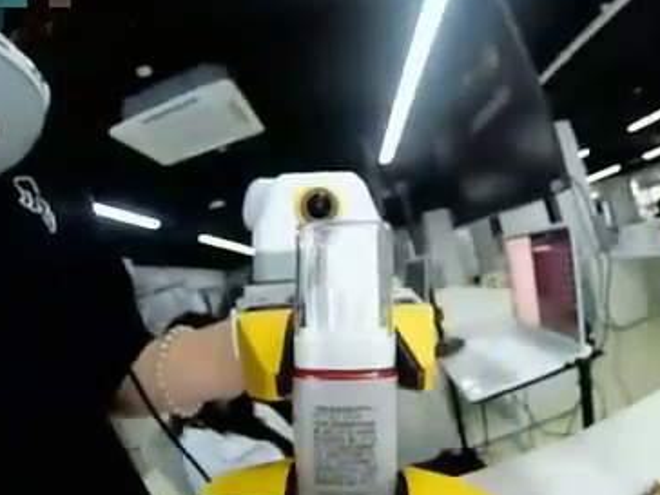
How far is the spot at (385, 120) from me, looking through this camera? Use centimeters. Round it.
384
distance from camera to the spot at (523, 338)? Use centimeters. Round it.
79
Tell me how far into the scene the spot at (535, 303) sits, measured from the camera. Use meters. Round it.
0.78
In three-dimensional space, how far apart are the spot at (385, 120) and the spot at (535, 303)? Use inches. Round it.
134
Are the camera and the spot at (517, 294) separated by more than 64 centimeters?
yes
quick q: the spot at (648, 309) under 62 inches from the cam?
no
